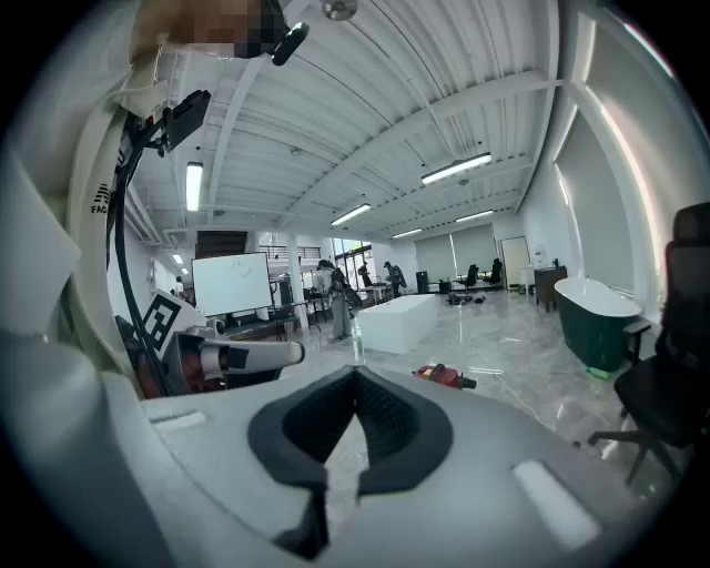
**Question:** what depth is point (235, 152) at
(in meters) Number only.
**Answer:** 1.59

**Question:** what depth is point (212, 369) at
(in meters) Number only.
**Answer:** 0.13

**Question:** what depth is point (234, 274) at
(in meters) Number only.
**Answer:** 2.23

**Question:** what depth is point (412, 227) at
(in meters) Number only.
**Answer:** 5.45

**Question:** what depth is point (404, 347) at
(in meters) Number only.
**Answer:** 2.01

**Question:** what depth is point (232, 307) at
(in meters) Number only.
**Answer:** 2.17

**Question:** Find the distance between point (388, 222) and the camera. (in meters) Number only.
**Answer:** 5.23

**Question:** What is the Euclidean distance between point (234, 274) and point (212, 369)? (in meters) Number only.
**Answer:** 2.75

